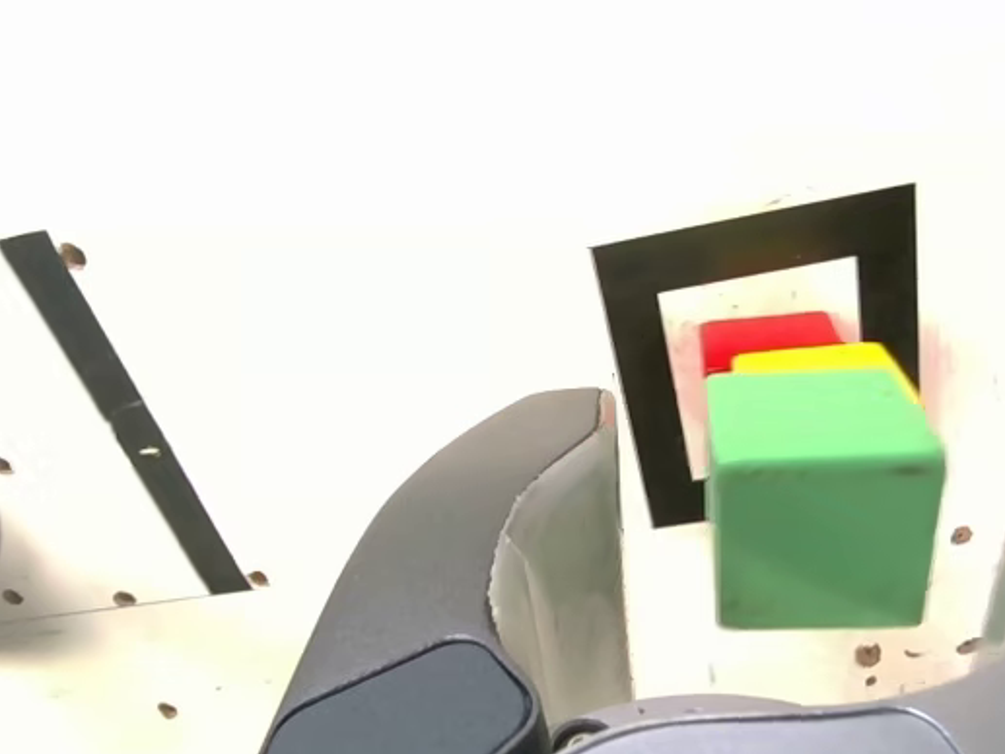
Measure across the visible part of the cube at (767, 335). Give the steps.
Real span ≈ 4.1 cm
Endpoints: (703, 350), (830, 321)
Span in pixels = √((830 - 703)² + (350 - 321)²) = 130 px
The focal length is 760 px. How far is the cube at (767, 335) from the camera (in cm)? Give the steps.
Depth = focal length · real span / span in pixels = 760 · 4.1 / 130 = 24.0 cm
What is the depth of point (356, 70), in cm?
21.5
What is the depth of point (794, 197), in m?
0.224
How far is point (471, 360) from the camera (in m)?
0.256
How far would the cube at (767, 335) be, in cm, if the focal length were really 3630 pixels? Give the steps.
Depth = focal length · real span / span in pixels = 3630 · 4.1 / 130 = 114.5 cm
